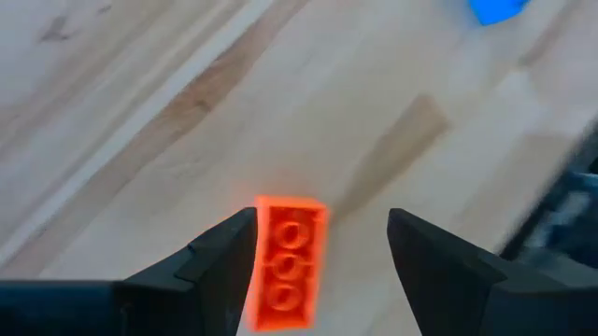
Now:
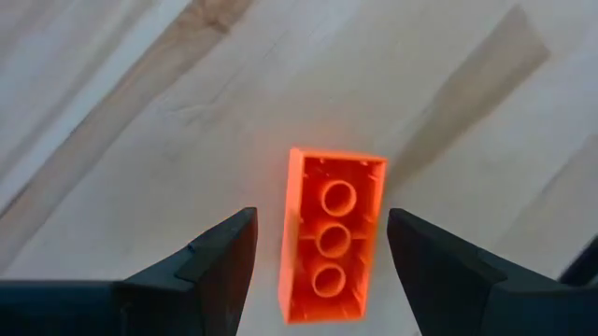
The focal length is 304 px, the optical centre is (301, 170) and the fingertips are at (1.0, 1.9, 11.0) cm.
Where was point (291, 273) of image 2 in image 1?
[256, 292]
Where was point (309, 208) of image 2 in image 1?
[270, 243]
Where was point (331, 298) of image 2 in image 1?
[288, 311]
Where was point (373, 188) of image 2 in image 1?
[317, 227]
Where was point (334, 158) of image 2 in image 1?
[288, 207]
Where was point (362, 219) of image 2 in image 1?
[310, 251]
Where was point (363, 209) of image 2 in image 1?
[310, 243]
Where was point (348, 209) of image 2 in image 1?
[299, 243]
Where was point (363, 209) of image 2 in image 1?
[311, 243]
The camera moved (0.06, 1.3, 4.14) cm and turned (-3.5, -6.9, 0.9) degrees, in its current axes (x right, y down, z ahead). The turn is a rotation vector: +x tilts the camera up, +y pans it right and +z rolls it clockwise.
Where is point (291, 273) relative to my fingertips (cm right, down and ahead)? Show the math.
Match in image 1: (256, 292)
Lens distortion: small
With the camera's turn undone = (256, 292) rotated by (3.5, 6.9, -0.9) degrees = (295, 270)
Shift in x = 295 - 291 = 4 px, too small to triangulate
Depth ≈ 11.5 cm
Right of the camera = (x - centre x) * depth / focal length = (291 - 301) * 11.5 / 304 = -0.4 cm
Down from the camera = (y - centre y) * depth / focal length = (273 - 170) * 11.5 / 304 = 3.9 cm
Offset = (right, down, depth) - fingertips = (-0.4, 3.9, 11.5) - (1.0, 1.9, 11.0) = (-1.4, 2.0, 0.5) cm
Between the fingers? no
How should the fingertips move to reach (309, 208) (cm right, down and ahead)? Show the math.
Match in image 1: (270, 243)
Lens distortion: small
With the camera's turn undone = (270, 243) rotated by (3.5, 6.9, -0.9) degrees = (308, 223)
Shift in y = 223 - 208 = 15 px
Pixels from centre = 223 - 170 = 53 px
Depth = (focal length * move down - pixels from centre * move ahead) / shift = (304 * 1.3 - 53 * 4.14) / 15 = (395.2 - 219.42) / 15 = 175.78 / 15 = 11.7 cm
Right of the camera = (x - centre x) * depth / focal length = (309 - 301) * 11.7 / 304 = 0.3 cm
Down from the camera = (y - centre y) * depth / focal length = (208 - 170) * 11.7 / 304 = 1.5 cm
Offset = (right, down, depth) - fingertips = (0.3, 1.5, 11.7) - (1.0, 1.9, 11.0) = (-0.7, -0.4, 0.7) cm
Between the fingers? maybe
